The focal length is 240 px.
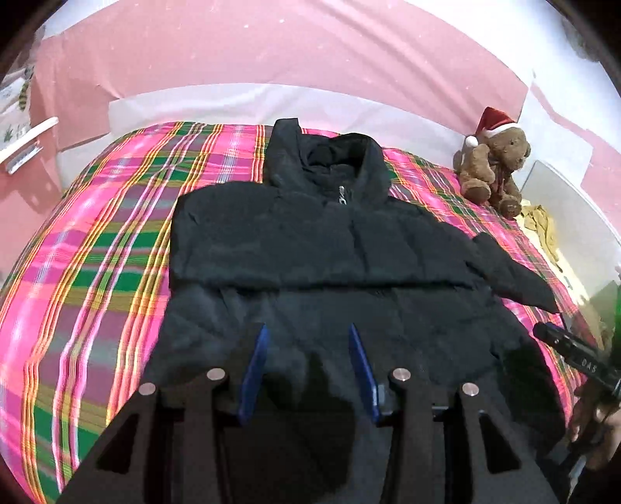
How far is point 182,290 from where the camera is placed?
199mm

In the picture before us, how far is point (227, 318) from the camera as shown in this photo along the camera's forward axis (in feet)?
0.627

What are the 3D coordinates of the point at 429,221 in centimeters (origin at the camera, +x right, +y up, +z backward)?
(22.6, 8.2, -39.4)

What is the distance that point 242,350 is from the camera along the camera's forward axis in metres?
0.091

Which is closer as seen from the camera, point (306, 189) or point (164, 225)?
point (164, 225)

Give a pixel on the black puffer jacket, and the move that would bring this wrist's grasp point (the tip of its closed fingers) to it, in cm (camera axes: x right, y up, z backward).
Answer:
[311,240], offset (0.5, 6.2, -12.8)

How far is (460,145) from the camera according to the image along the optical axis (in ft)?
2.520

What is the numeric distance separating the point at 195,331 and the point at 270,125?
0.727 m

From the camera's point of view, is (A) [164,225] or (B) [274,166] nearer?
(A) [164,225]

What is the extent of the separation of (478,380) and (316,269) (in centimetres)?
22.2

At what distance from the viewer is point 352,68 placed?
55.7cm

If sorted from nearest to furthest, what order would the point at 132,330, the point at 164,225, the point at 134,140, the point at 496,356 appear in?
1. the point at 132,330
2. the point at 496,356
3. the point at 164,225
4. the point at 134,140

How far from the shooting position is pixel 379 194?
1.305 feet

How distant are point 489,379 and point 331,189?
36.5 cm

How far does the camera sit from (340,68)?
557mm

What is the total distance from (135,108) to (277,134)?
2.020 feet

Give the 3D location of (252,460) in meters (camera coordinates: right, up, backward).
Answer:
(-0.035, -0.126, -0.113)

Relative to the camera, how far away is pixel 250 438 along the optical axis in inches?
4.93
